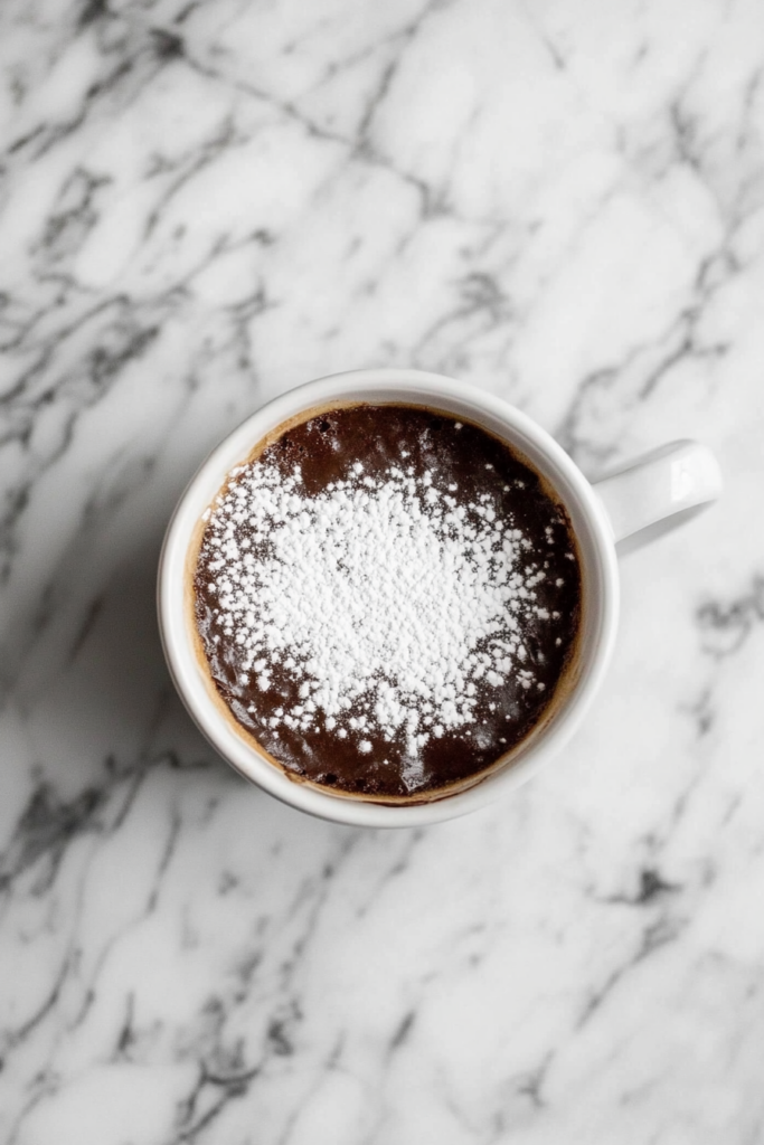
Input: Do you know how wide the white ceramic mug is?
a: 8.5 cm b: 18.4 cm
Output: a
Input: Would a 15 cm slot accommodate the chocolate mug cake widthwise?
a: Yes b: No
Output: a
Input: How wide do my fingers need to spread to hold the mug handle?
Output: 1.5 cm
